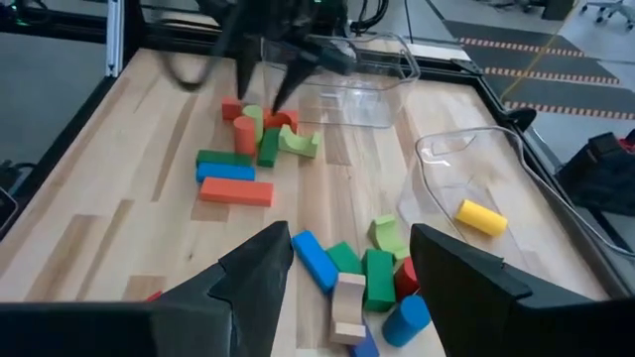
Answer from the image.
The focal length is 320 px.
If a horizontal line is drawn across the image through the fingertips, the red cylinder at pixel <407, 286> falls below it.
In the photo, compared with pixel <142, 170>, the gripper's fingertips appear lower.
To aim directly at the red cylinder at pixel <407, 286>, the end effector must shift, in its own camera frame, down.
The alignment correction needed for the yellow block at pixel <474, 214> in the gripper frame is 19.4cm right and 14.0cm down.
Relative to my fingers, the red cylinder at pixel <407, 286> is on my right.
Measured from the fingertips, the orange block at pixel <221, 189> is 33.8cm away.
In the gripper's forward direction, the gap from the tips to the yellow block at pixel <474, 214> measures 29.4cm.
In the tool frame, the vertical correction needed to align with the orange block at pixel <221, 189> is 10.2cm down.
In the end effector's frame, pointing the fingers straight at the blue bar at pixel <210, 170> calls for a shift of 16.5cm left and 8.4cm down.
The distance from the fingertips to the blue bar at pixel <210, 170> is 36.7cm.
